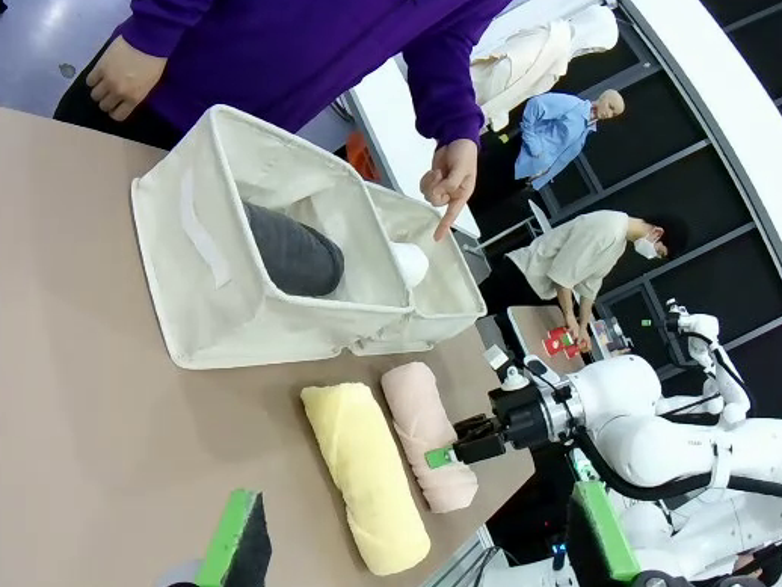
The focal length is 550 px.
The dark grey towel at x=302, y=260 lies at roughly 60.5 cm from the camera.
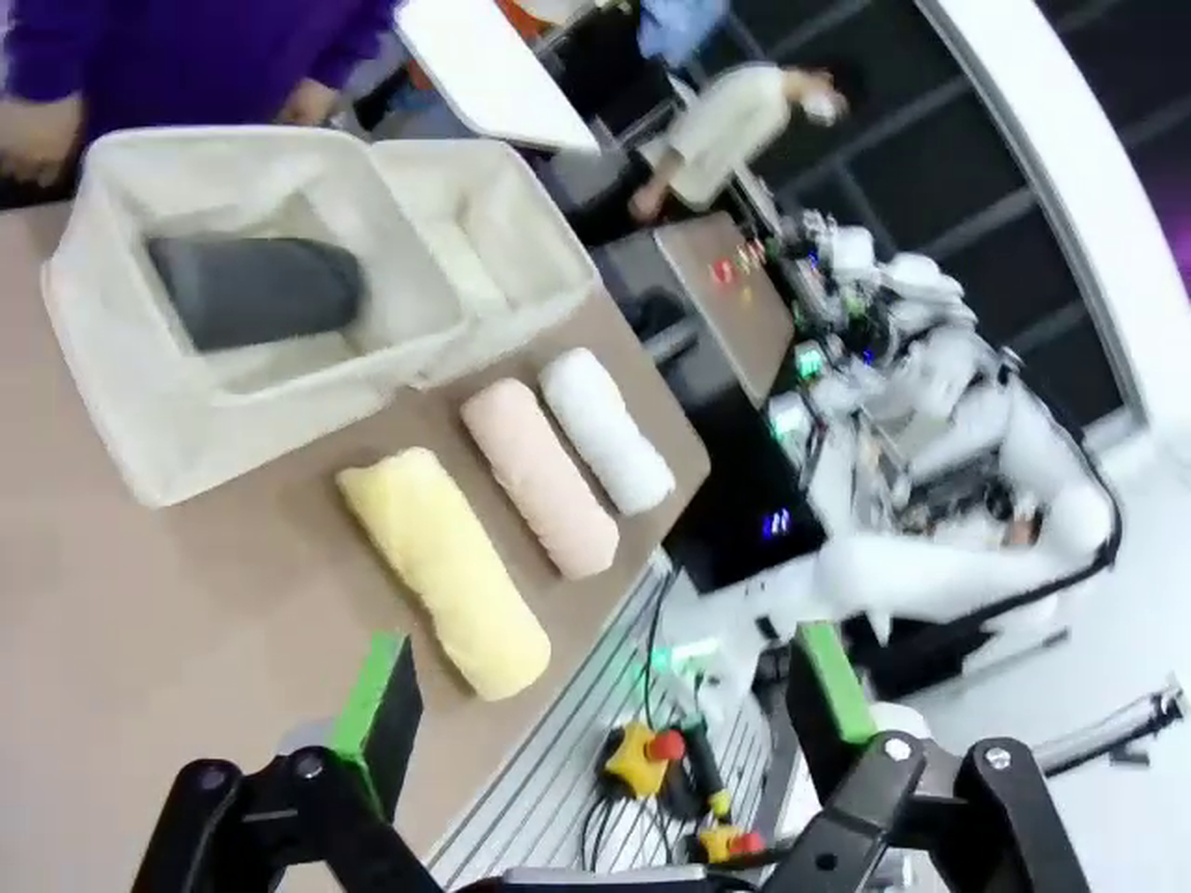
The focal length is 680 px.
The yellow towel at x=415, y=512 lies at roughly 51.0 cm from the camera.
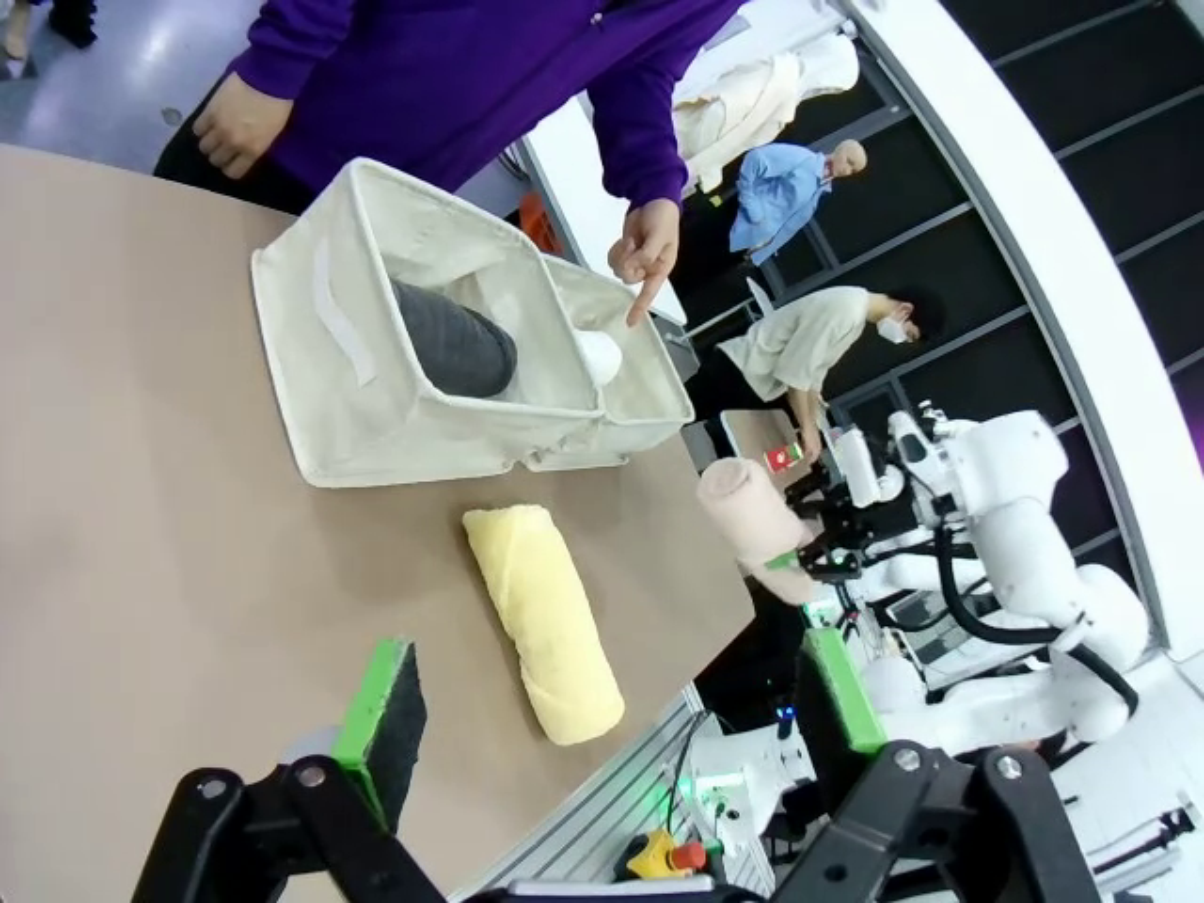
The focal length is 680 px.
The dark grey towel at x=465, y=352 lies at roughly 60.5 cm from the camera.
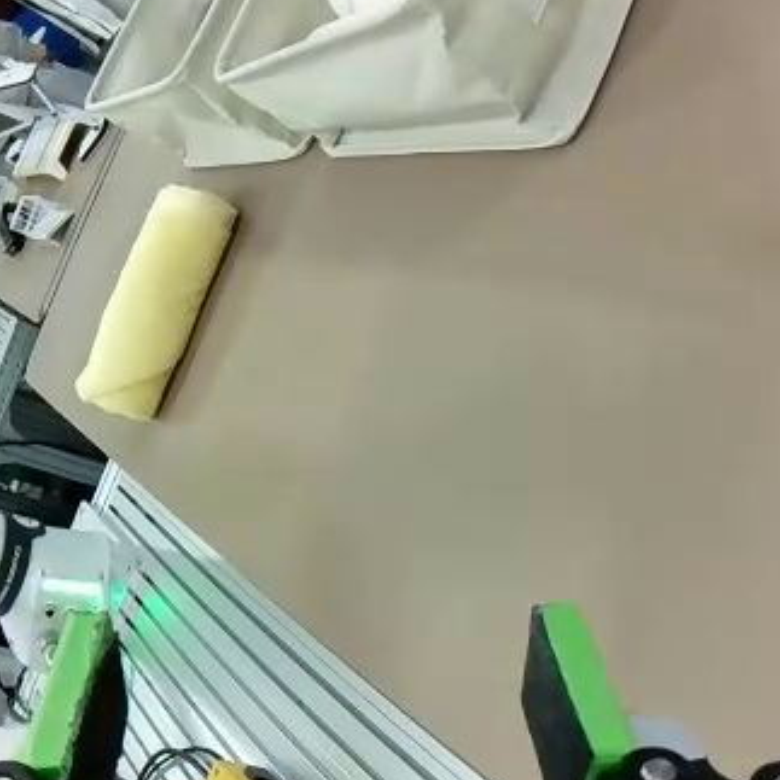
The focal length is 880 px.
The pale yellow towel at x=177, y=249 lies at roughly 74.5 cm from the camera.
